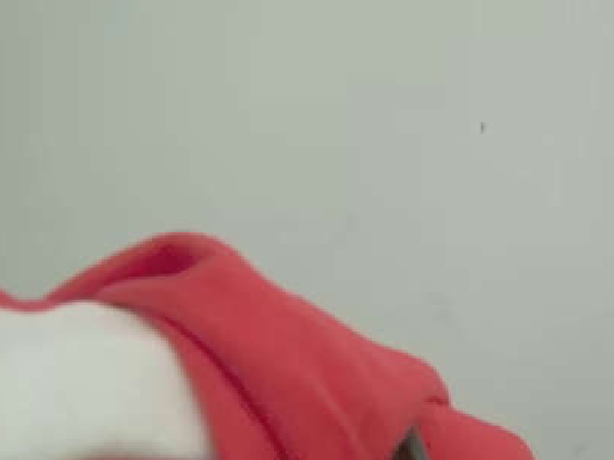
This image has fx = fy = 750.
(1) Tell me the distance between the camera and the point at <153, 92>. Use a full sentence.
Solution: Judging by eye, the point at <153, 92> is 64.6 centimeters from the camera.
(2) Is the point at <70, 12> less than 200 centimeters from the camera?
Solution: yes
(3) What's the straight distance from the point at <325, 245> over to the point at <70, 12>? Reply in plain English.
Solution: Straight-line distance, the point at <325, 245> to the point at <70, 12>: 28.0 centimeters.
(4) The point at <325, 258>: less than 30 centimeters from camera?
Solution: no
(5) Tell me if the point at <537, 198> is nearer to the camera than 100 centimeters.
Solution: yes
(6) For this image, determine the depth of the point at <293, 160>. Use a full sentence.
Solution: Along the camera's viewing axis, the point at <293, 160> is 63.1 centimeters out.
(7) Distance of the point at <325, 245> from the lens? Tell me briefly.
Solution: The point at <325, 245> sits 63.9 centimeters from the camera.
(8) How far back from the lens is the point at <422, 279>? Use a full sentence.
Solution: Seen from the camera, the point at <422, 279> lies at a depth of 62.6 centimeters.
